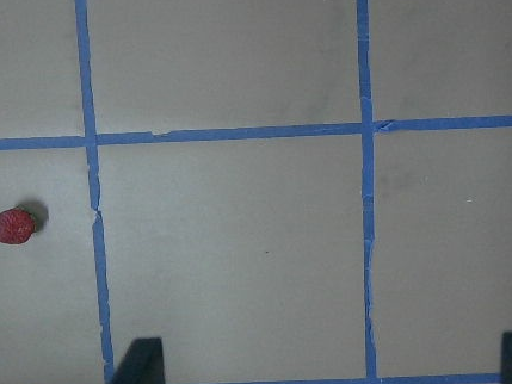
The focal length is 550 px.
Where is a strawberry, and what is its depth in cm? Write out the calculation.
Pixel: (13, 227)
Edges: (14, 208), (14, 243)
Size in pixels = 243 - 208 = 35 px
Actual size ≈ 3.0 cm
Distance from the camera = focal length * actual size / size in pixels = 550 * 3.0 / 35 = 47.1 cm
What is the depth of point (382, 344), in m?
0.505
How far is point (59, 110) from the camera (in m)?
0.487
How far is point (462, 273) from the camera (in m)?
0.498
